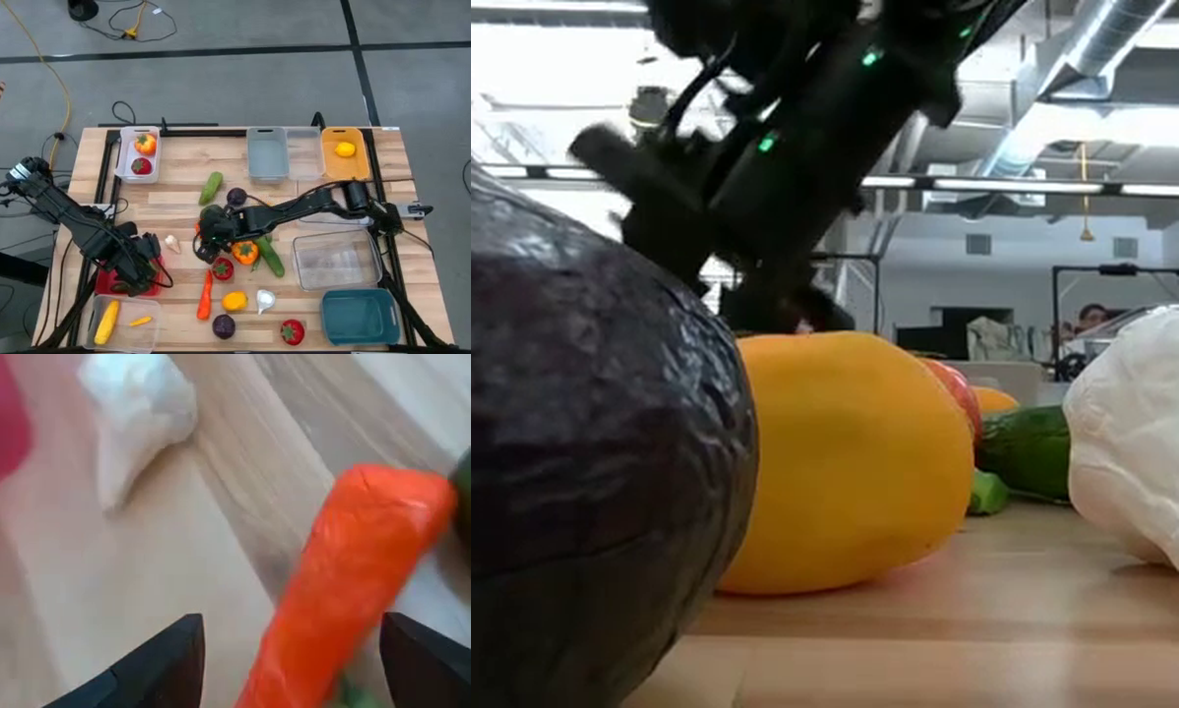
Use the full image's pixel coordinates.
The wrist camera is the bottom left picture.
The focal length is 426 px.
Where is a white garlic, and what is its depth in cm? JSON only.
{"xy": [138, 402], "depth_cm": 15.1}
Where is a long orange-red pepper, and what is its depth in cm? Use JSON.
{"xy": [334, 606], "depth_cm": 12.2}
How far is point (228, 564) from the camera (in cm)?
16.2
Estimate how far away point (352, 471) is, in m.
0.126
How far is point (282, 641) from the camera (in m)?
0.126
